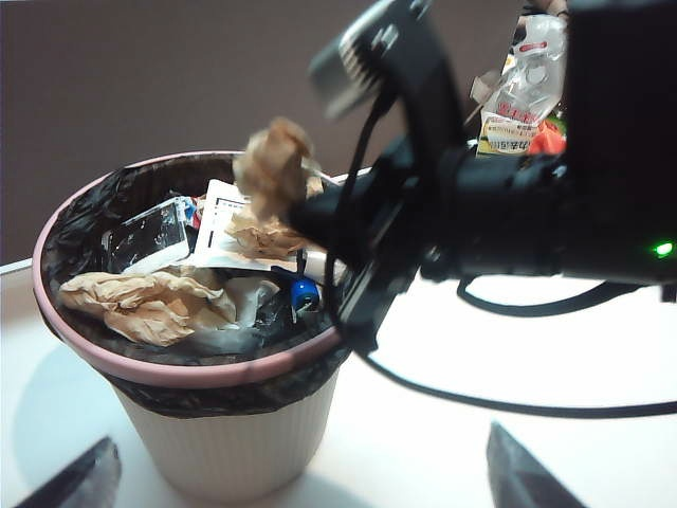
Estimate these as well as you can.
Question: How far are the tan paper wad seen at (275, 165) and the spot at (462, 242) from each other? Give it in millimetres. Digits only.
Answer: 107

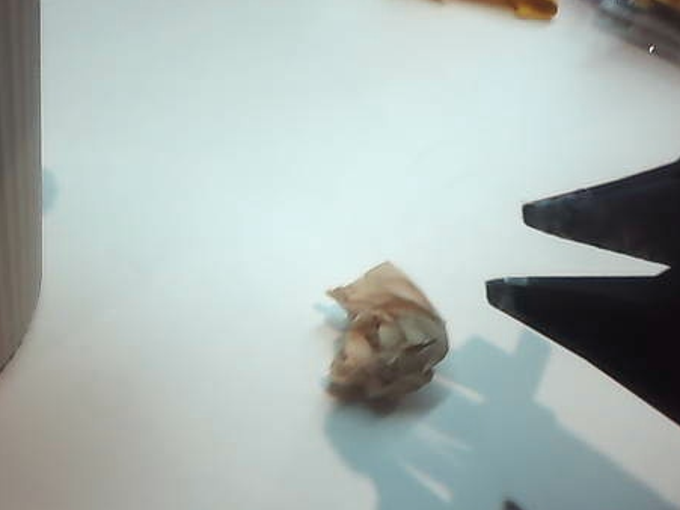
Question: How far are the spot at (519, 474) and the spot at (249, 377) from each other? Give it in millimetres. Digits only.
Answer: 148

